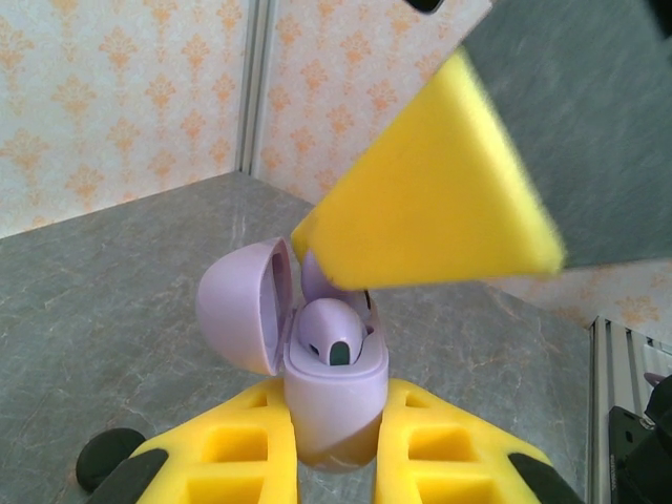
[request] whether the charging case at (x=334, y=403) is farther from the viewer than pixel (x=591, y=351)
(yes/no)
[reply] no
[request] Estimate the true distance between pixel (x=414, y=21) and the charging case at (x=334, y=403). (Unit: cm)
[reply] 70.4 centimetres
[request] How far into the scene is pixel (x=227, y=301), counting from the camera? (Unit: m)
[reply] 0.079 metres
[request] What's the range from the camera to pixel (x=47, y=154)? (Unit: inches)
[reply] 21.9 inches
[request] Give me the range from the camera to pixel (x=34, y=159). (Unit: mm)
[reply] 543 millimetres
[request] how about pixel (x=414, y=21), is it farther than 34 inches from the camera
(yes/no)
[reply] no
